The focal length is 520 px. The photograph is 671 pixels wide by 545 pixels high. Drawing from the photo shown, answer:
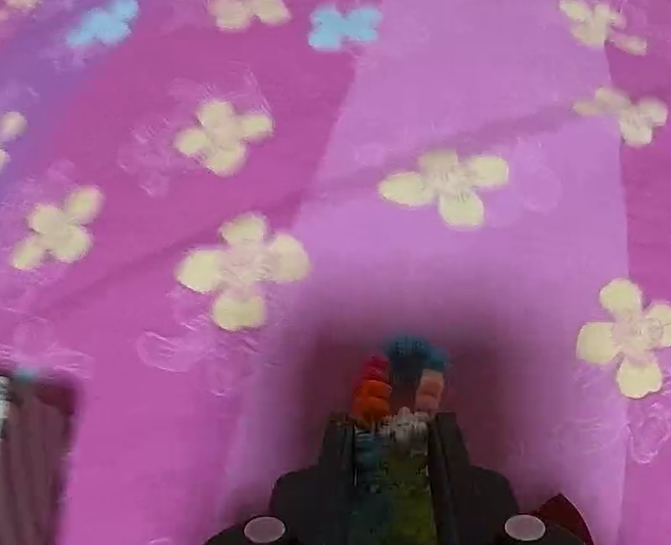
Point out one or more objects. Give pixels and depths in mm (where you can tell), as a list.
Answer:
- pink flowered bedspread (377, 82): 208 mm
- fuzzy multicoloured hair band (397, 401)

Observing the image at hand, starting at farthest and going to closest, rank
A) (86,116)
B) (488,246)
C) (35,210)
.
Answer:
(86,116), (35,210), (488,246)

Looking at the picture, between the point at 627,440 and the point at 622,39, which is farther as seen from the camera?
the point at 622,39

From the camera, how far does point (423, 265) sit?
16.5 cm

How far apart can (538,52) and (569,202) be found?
90 mm

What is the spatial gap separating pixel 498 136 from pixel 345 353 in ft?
0.34

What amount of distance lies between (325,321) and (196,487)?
0.208 ft

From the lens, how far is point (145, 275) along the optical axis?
170mm

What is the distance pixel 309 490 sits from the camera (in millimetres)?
81

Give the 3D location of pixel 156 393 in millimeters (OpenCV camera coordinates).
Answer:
(-56, 37, 150)

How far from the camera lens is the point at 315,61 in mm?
217

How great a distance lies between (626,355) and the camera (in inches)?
5.71

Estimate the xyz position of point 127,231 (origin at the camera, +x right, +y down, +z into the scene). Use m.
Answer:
(-0.077, -0.015, 0.180)

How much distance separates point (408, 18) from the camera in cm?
23.1

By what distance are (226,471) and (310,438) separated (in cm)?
2.7

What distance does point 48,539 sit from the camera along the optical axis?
0.12 m

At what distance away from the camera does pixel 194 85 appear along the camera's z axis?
0.21 metres

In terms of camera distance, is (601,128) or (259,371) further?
(601,128)
